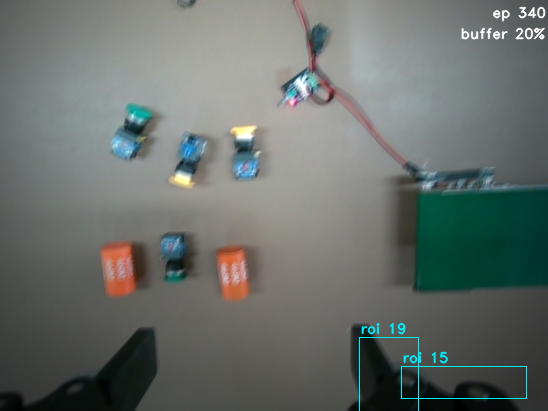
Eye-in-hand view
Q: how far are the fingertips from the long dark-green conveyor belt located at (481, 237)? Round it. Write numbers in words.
forty-four centimetres

